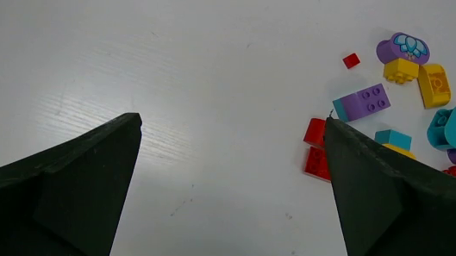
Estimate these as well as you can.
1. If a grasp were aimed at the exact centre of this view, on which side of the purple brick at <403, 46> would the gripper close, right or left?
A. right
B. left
B. left
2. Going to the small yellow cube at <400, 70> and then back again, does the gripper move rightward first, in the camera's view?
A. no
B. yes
B. yes
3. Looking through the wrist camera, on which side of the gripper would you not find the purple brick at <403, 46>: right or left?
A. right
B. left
B. left
